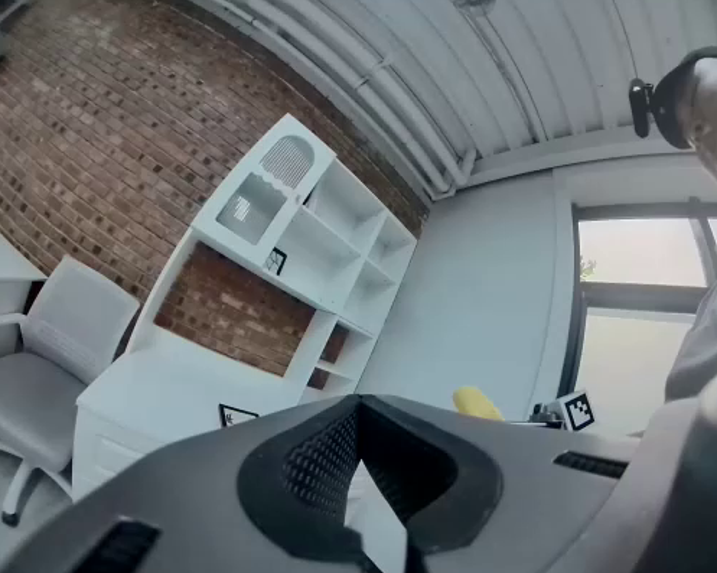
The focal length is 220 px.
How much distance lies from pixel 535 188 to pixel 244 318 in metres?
2.07

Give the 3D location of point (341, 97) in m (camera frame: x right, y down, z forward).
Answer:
(-0.122, -1.363, 1.283)

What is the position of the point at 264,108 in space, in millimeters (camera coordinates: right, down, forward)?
(-554, -1060, 1030)

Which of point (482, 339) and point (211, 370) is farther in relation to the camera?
point (482, 339)

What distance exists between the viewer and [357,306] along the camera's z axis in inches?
53.40

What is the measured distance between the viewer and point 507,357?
3.053 feet

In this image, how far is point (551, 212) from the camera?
1.09m

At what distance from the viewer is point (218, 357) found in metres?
0.90

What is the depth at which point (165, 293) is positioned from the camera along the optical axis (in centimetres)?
73.5

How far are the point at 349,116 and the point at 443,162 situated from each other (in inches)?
30.56

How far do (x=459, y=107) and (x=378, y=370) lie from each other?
2016mm

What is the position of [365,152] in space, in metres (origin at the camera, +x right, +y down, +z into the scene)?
(0.055, -1.014, 1.497)

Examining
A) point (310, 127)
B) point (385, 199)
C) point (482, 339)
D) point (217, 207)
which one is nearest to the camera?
point (217, 207)

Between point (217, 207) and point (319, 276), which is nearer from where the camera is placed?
point (217, 207)

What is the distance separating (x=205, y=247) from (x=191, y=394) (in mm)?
702

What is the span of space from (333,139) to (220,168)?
78.3cm

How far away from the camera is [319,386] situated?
122.2cm

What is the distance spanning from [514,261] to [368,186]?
1.10 m

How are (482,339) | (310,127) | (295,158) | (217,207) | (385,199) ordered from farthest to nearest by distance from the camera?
(385,199) > (310,127) > (482,339) > (295,158) > (217,207)

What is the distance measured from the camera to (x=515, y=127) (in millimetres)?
1230

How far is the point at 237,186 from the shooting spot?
2.363ft

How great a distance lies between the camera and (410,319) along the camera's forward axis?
147.2cm

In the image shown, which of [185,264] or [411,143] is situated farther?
[411,143]
